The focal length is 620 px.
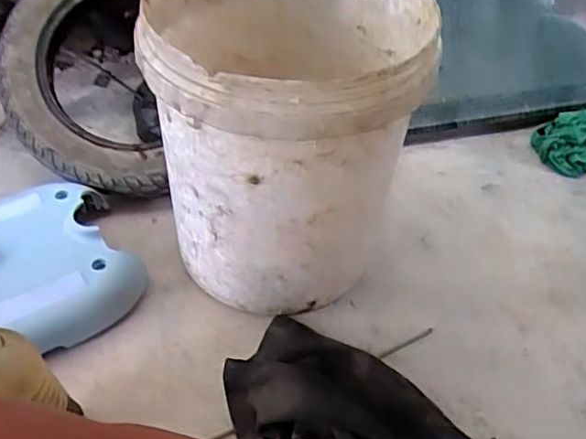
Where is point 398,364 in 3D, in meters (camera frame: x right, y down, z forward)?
(0.127, 0.174, 0.738)

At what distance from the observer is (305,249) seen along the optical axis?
0.69 meters

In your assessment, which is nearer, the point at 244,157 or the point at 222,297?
the point at 244,157

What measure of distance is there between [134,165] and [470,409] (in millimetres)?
542

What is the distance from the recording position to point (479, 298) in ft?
2.63

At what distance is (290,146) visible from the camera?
21.87 inches

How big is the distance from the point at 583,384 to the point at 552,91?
54.5 cm

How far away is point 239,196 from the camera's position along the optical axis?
629 millimetres

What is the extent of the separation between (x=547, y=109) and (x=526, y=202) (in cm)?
20.6

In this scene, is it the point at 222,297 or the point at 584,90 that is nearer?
the point at 222,297

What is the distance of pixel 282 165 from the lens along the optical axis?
58.2cm

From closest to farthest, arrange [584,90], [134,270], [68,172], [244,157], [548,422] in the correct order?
[244,157]
[548,422]
[134,270]
[68,172]
[584,90]

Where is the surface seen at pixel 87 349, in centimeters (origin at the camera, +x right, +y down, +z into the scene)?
(-25.0, 15.9, 76.1)

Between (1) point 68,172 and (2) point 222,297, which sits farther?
(1) point 68,172

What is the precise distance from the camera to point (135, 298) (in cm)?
76.2

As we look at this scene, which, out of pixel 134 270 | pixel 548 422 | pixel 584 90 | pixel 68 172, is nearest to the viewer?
pixel 548 422

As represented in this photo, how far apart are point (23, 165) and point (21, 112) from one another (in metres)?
0.16

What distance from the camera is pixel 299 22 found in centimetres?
81.2

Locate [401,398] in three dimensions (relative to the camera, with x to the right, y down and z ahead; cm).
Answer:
(12.0, 19.8, 68.2)

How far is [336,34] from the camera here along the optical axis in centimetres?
80.9

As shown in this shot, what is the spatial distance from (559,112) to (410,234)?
1.235 ft

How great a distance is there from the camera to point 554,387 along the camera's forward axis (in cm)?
71.9

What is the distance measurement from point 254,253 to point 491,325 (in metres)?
0.32
